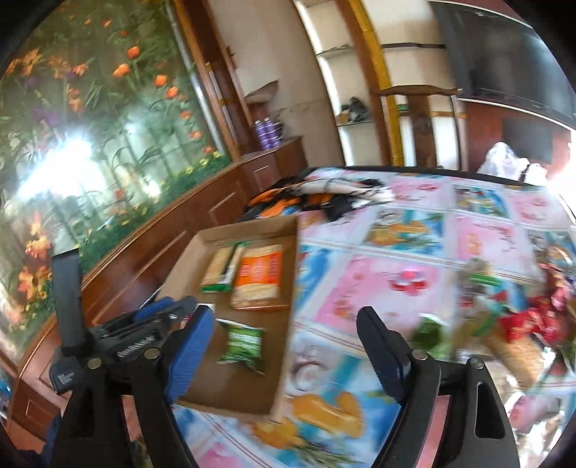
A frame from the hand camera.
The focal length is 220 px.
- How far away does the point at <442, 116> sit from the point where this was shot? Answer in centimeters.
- The point at <442, 116> sits 95.6 centimeters from the camera.
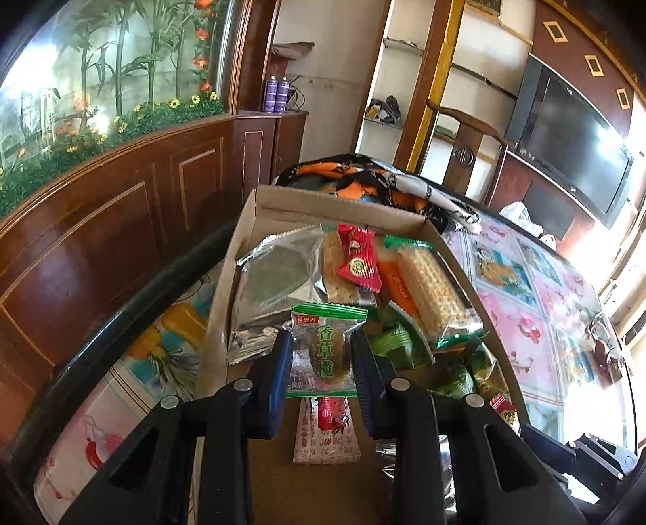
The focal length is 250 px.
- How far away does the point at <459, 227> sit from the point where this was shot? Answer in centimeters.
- The point at <459, 227> sits 36.6 centimeters from the camera.
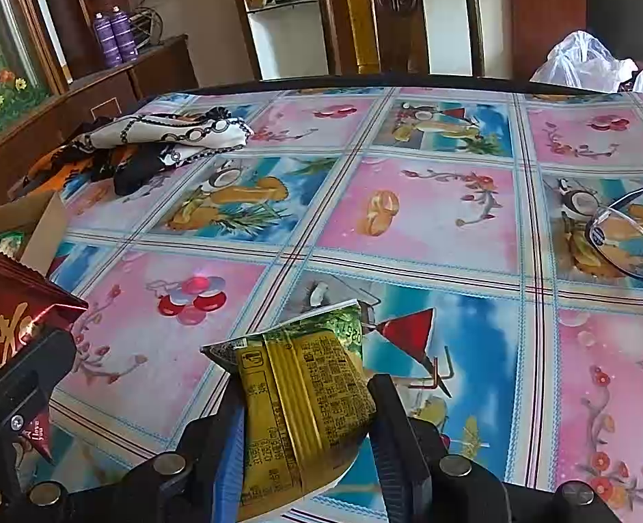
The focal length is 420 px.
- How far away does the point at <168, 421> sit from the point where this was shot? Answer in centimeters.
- The point at <168, 421> sits 18.6 centimeters from the camera.
